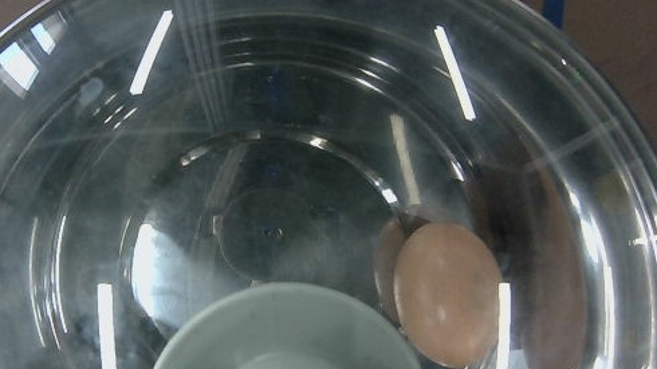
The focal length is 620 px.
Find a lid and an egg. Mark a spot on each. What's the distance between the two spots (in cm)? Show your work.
Lid: pixel (225, 117), depth ≈ 24.5 cm
Egg: pixel (445, 270), depth ≈ 24.2 cm
Offset in the image plane ≈ 10.5 cm
Depth offset = 24.5 - 24.2 = 0.3 cm
Straight-line distance = √(offset in the image plane² + depth offset²) = √(10.5² + 0.3²) = 10.5 cm
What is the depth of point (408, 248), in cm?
24.8
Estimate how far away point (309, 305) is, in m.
0.152
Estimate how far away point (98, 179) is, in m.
0.241
